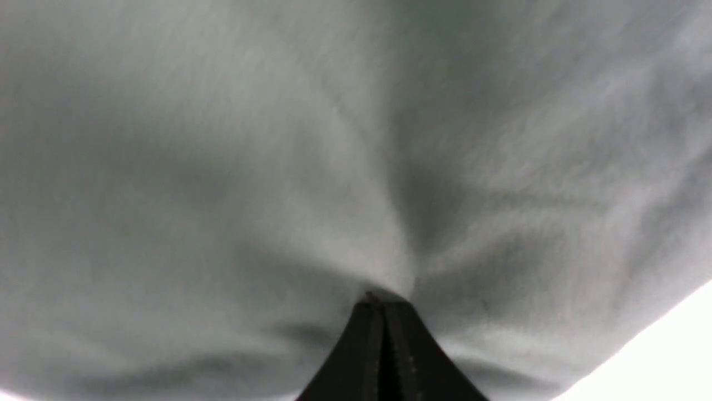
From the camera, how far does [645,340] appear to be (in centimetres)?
13.0

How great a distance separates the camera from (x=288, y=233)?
10.7 cm

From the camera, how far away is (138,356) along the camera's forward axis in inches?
4.71

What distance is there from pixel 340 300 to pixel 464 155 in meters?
0.042

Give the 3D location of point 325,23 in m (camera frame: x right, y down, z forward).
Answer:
(-0.008, -0.034, 0.092)

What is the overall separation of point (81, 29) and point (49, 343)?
0.072 m

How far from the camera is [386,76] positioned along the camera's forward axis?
98 mm

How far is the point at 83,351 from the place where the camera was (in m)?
0.118

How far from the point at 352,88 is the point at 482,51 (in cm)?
2.6

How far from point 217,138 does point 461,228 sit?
0.178 feet

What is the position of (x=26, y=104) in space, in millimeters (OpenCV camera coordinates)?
(-63, -19, 93)

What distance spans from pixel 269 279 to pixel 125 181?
0.116ft

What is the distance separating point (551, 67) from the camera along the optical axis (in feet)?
0.319

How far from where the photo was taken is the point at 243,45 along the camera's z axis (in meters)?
0.093

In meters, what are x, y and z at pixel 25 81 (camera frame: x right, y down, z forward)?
(-0.062, -0.023, 0.091)

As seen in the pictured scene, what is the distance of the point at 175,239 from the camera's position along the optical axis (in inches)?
4.22

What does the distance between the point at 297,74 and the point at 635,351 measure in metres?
0.110

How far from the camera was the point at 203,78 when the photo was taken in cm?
9.4
